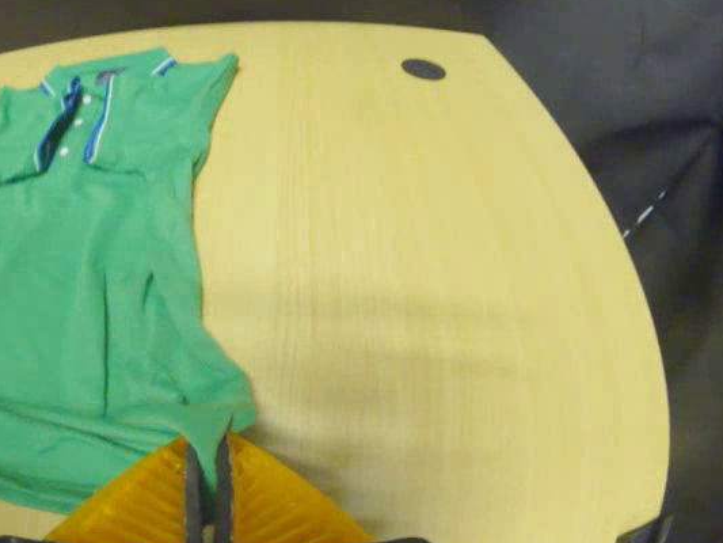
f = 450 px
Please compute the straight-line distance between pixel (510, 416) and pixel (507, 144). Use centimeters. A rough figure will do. about 29 centimeters
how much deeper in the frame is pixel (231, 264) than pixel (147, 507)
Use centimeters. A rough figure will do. about 20 centimeters
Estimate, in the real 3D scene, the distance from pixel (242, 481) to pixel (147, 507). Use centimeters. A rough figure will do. about 3 centimeters
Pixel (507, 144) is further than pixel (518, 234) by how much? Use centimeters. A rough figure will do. about 7 centimeters
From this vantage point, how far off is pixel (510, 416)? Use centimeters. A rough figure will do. about 25 centimeters
